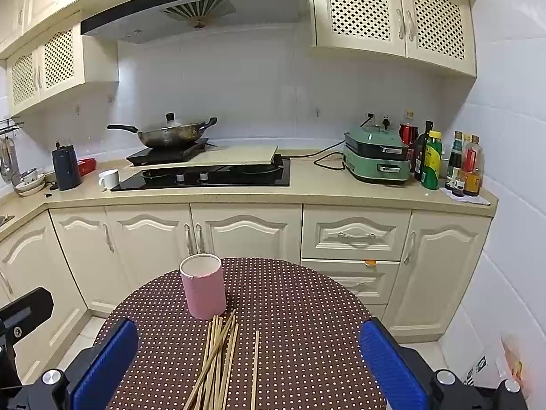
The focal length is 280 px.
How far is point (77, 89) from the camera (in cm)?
112.2
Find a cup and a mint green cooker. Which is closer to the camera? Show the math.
Cup: at (202, 285), depth ≈ 49.4 cm
Mint green cooker: at (377, 158), depth ≈ 90.9 cm
Depths: 49.4 < 90.9
Closer: cup
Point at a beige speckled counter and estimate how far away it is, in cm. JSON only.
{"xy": [338, 188], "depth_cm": 93.0}
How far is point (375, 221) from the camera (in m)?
0.898
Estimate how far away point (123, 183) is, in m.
1.156
